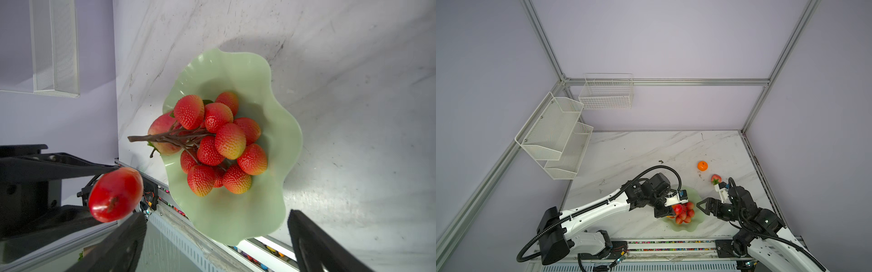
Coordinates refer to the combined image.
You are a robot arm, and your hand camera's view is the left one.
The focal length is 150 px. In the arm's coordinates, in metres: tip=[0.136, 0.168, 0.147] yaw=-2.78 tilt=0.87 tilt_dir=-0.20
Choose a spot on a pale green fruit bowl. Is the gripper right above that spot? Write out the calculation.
Pale green fruit bowl: at (236, 216)
Where the gripper would land: (290, 171)
Offset right in the image ~ -0.047 m
Offset up in the image ~ -0.053 m
Image right, in the arm's axes = (cos(yaw), sin(yaw)) = (cos(-2.78), sin(-2.78)) = (-0.935, -0.354)
Image up, in the arm's axes = (-sin(yaw), cos(yaw)) = (0.354, -0.935)
Move = offset right * image right + offset up * image up = -0.047 * (-0.935, -0.354) + (-0.053) * (0.354, -0.935) = (0.025, 0.066) m
Target = tip + move = (0.136, 0.168) + (0.025, 0.066) = (0.161, 0.234) m
Length of the move = sqrt(0.025**2 + 0.066**2) = 0.071 m
Lined up (within 0.02 m)? 0.071 >= 0.02, so no
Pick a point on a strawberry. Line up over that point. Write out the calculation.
Strawberry: at (189, 112)
Where the gripper would land: (290, 171)
Offset right in the image ~ -0.078 m
Offset up in the image ~ 0.067 m
Image right, in the arm's axes = (cos(yaw), sin(yaw)) = (cos(-2.78), sin(-2.78)) = (-0.935, -0.354)
Image up, in the arm's axes = (-sin(yaw), cos(yaw)) = (0.354, -0.935)
Move = offset right * image right + offset up * image up = -0.078 * (-0.935, -0.354) + 0.067 * (0.354, -0.935) = (0.097, -0.035) m
Target = tip + move = (0.136, 0.168) + (0.097, -0.035) = (0.233, 0.133) m
Length of the move = sqrt(0.097**2 + (-0.035)**2) = 0.103 m
Lined up before moving (within 0.02 m)? 0.103 >= 0.02, so no
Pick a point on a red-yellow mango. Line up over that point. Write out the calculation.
Red-yellow mango: at (163, 125)
Where the gripper would land: (290, 171)
Offset right in the image ~ -0.153 m
Offset up in the image ~ 0.054 m
Image right, in the arm's axes = (cos(yaw), sin(yaw)) = (cos(-2.78), sin(-2.78)) = (-0.935, -0.354)
Image up, in the arm's axes = (-sin(yaw), cos(yaw)) = (0.354, -0.935)
Move = offset right * image right + offset up * image up = -0.153 * (-0.935, -0.354) + 0.054 * (0.354, -0.935) = (0.162, 0.004) m
Target = tip + move = (0.136, 0.168) + (0.162, 0.004) = (0.298, 0.172) m
Length of the move = sqrt(0.162**2 + 0.004**2) = 0.162 m
Lined up before moving (within 0.02 m)? 0.162 >= 0.02, so no
